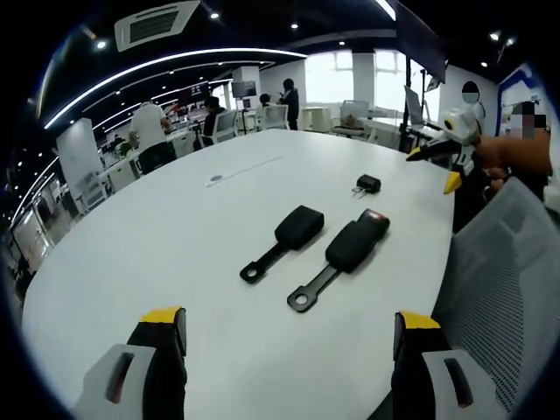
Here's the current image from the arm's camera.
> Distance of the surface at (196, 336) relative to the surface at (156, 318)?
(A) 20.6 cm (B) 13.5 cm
B
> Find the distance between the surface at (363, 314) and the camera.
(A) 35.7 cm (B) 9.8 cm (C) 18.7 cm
C
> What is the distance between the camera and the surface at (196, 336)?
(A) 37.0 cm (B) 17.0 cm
B
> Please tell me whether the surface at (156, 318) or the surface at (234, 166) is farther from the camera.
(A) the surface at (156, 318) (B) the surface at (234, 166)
B
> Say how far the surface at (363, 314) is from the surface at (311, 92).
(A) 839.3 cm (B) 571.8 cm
B
